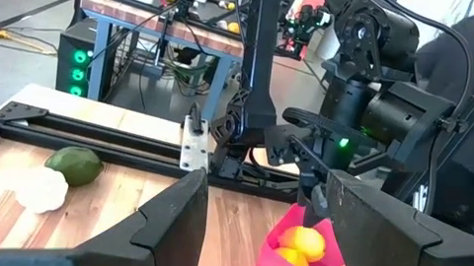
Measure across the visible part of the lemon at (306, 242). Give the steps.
Real span ≈ 6.4 cm
Edge pixels: (285, 231), (324, 252)
Apparent span = √((324 − 285)² + (252 − 231)²) = 44 px
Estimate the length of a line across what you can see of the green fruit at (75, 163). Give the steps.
Real span ≈ 6.2 cm
Edge pixels: (59, 150), (94, 179)
Apparent span = √((94 − 59)² + (179 − 150)²) = 45 px
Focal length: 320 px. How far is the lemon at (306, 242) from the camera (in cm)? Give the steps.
Depth = focal length × real span ÷ apparent span = 320 × 6.4 ÷ 44 = 46.5 cm
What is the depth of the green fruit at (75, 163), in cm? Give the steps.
Depth = focal length × real span ÷ apparent span = 320 × 6.2 ÷ 45 = 44.1 cm
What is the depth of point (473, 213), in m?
0.722
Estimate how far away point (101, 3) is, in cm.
138.0
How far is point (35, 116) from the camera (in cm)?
53.0
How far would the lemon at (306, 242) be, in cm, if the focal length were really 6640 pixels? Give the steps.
Depth = focal length × real span ÷ apparent span = 6640 × 6.4 ÷ 44 = 965.8 cm
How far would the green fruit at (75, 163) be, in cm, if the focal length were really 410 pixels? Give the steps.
Depth = focal length × real span ÷ apparent span = 410 × 6.2 ÷ 45 = 56.5 cm
